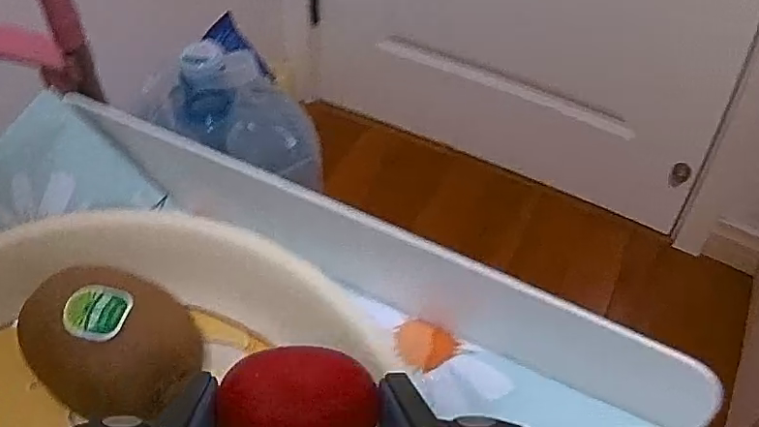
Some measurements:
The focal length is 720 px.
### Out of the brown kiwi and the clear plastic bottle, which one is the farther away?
clear plastic bottle

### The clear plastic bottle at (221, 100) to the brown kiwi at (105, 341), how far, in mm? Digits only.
669

